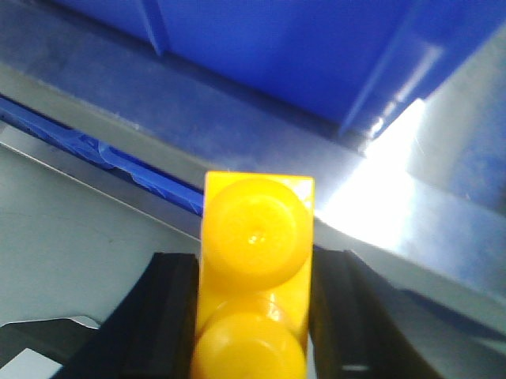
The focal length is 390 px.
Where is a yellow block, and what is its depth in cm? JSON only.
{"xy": [257, 269], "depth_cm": 9.2}
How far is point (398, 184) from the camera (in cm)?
18.6
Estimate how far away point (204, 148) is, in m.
0.188
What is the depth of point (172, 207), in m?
0.693
